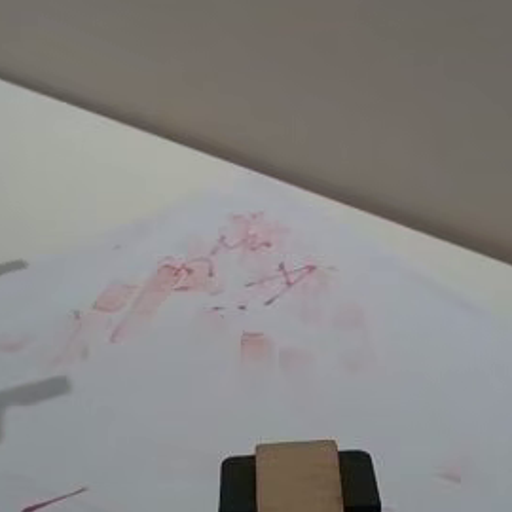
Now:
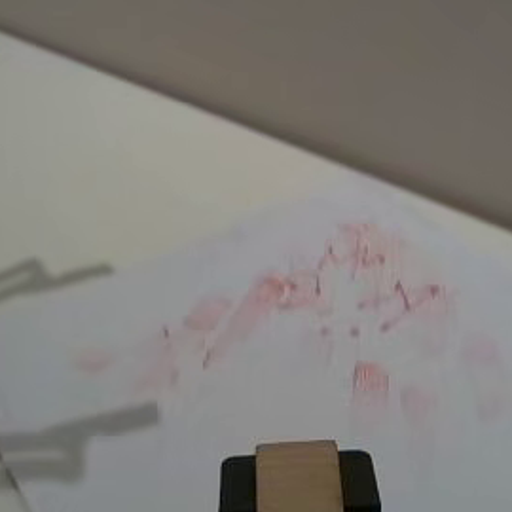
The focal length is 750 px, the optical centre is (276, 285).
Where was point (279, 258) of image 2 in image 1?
[177, 248]
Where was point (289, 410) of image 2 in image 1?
[184, 375]
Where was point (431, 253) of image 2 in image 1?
[311, 237]
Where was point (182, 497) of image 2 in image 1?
[95, 451]
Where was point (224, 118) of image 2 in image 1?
[128, 124]
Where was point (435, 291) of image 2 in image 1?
[313, 269]
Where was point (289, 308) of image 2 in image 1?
[185, 289]
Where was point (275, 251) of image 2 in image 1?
[174, 241]
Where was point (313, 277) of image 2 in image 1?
[207, 263]
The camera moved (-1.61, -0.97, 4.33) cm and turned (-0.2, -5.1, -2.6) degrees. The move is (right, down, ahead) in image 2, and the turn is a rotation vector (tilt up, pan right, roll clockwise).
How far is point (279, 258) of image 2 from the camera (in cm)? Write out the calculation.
Same point in image 1: (177, 248)
Lens distortion: small
Corrected for the turn = (177, 248) rotated by (0.2, 5.1, 2.6) degrees = (246, 243)
Shift in x = 246 − 279 = -33 px
Pixels from centre = 246 − 276 = -30 px
Depth = (focal length × move right − pixels from centre × move ahead) / shift = (750 × (-1.61) − (-30) × 4.33) / (-33) = (-1207.5 − (-129.9)) / (-33) = -1077.6 / (-33) = 32.7 cm
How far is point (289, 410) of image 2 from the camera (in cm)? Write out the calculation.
Same point in image 1: (184, 375)
Lens distortion: small
Corrected for the turn = (184, 375) rotated by (0.2, 5.1, 2.6) degrees = (247, 369)
Shift in x = 247 − 289 = -42 px
Pixels from centre = 247 − 276 = -29 px
Depth = (focal length × move right − pixels from centre × move ahead) / shift = (750 × (-1.61) − (-29) × 4.33) / (-42) = (-1207.5 − (-125.57)) / (-42) = -1081.93 / (-42) = 25.8 cm
